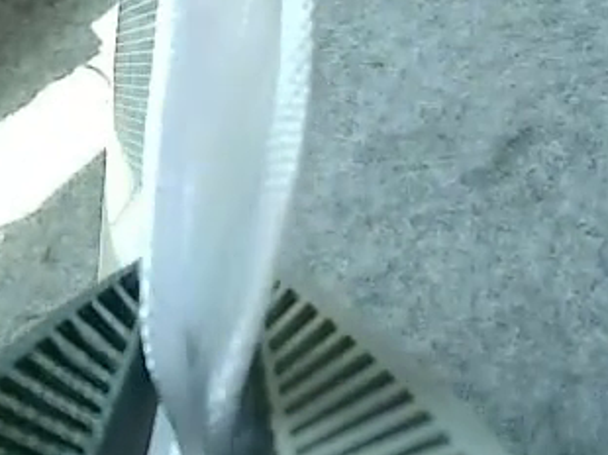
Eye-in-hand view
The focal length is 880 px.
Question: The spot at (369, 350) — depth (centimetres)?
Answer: I'd estimate 10.5 cm.

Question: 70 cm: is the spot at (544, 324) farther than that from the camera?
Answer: No

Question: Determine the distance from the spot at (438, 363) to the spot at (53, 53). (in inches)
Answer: Close to 9.0 in.

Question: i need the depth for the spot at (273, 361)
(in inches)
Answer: The spot at (273, 361) sits about 4.2 in away.

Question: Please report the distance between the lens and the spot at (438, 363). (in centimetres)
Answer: 28.4 cm or so.

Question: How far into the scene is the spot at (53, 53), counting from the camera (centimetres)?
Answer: Looks like 39.7 cm.

